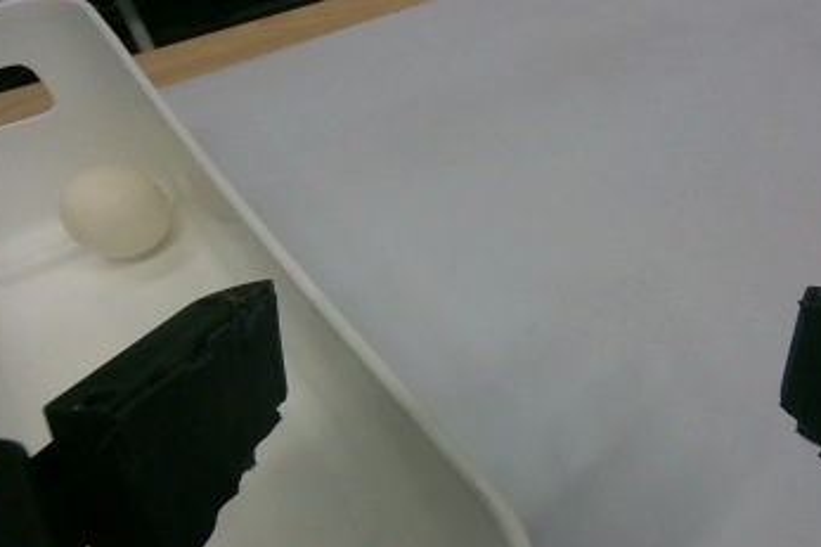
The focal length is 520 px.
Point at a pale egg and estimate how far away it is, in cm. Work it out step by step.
Location: (117, 211)
Opposite edges: (100, 252), (132, 170)
Span in pixels = √((132 - 100)² + (252 - 170)²) = 88 px
Physical span ≈ 3.8 cm
Distance = focal length × physical span / span in pixels = 520 × 3.8 / 88 = 22.5 cm
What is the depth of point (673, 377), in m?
0.209
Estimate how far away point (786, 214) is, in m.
0.274
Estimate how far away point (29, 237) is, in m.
0.235
